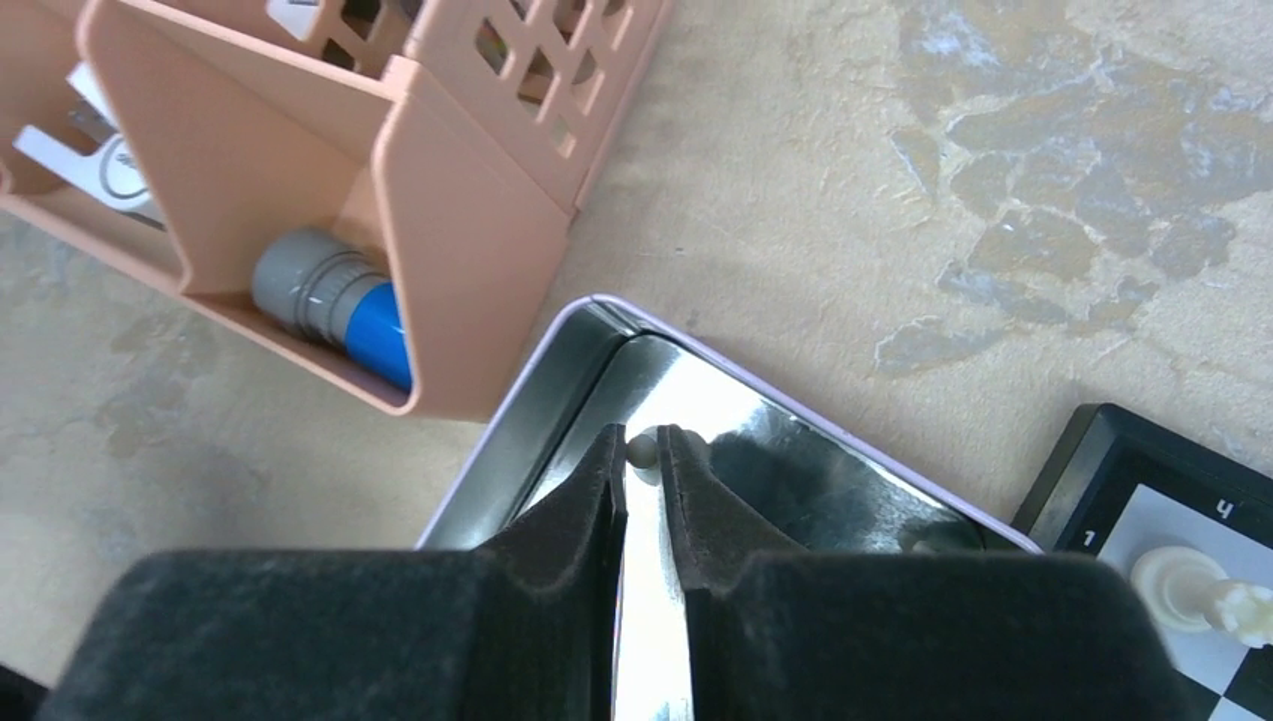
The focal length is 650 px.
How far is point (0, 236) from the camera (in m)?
0.258
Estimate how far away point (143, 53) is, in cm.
14.7
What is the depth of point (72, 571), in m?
0.231
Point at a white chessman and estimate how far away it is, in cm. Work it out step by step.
Pixel: (1200, 601)
Edges: (1196, 631), (1212, 560)
Size in the image = √((1212 − 1196)² + (631 − 560)²) = 73 px
Real size ≈ 1.5 cm
Depth = focal length × real size / size in the image = 650 × 1.5 / 73 = 13.4 cm
